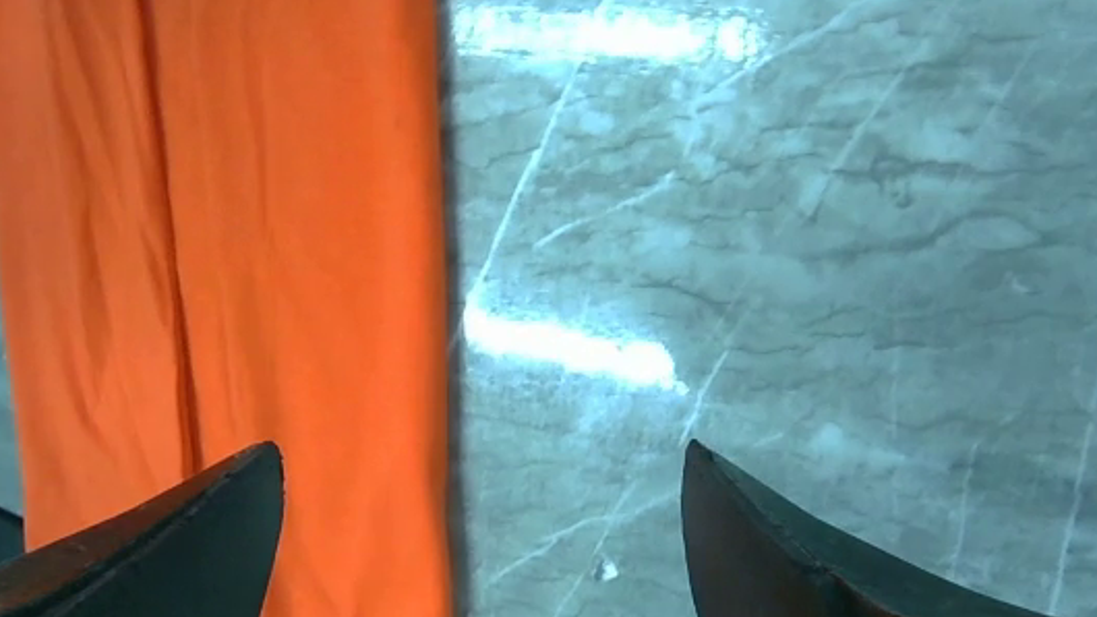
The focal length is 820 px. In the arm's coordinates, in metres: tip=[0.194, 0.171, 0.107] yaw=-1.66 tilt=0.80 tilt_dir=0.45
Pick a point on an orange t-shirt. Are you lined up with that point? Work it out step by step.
Orange t-shirt: at (203, 50)
Spot straight below the gripper: (652, 365)
Gap right in the picture ≈ -0.158 m
Gap up in the picture ≈ 0.096 m
Picture right, in the arm's axes = (cos(yaw), sin(yaw)) = (cos(-1.66), sin(-1.66)) = (-0.089, -0.996)
Picture up, in the arm's axes = (-sin(yaw), cos(yaw)) = (0.996, -0.089)
Move = gap right × picture right + gap up × picture up = -0.158 × (-0.089, -0.996) + 0.096 × (0.996, -0.089) = (0.110, 0.149) m
Target = tip + move = (0.194, 0.171) + (0.110, 0.149) = (0.304, 0.320) m
Length of the move = √(0.110² + 0.149²) = 0.185 m
Lined up (within 0.02 m)? 0.185 ≥ 0.02, so no
